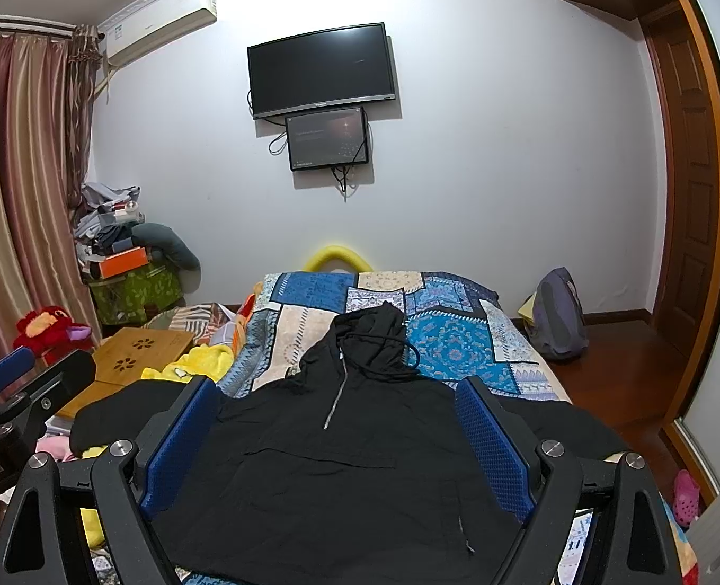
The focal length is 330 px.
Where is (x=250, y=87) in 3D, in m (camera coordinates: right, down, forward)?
(-0.529, -1.034, 1.343)

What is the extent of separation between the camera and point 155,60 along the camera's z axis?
133.5cm

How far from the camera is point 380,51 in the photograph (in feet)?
4.055

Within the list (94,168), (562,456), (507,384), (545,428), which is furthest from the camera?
(94,168)

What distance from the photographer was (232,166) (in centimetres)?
156.6

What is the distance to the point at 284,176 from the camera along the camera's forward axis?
1.569m

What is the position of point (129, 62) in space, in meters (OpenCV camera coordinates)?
(-1.467, -1.528, 1.334)

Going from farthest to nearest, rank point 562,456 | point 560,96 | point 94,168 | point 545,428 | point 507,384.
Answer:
point 94,168 → point 560,96 → point 507,384 → point 545,428 → point 562,456

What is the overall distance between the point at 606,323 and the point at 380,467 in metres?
1.961

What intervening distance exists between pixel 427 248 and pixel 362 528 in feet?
4.801

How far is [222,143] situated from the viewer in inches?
60.00

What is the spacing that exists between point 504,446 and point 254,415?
54.1 centimetres

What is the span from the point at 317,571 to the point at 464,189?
1.584 m

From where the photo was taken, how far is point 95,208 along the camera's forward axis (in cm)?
149.6

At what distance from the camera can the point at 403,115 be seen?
140.0cm

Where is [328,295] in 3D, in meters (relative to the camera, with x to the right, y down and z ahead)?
(-0.087, 0.010, 0.911)

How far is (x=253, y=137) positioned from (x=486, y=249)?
4.385 ft

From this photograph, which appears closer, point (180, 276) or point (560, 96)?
point (560, 96)

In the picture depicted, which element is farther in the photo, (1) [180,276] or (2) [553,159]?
(1) [180,276]

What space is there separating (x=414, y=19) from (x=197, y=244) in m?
1.741

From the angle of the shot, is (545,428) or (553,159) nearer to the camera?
(545,428)

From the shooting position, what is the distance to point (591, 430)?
0.408 m

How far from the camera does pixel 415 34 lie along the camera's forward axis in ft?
4.023
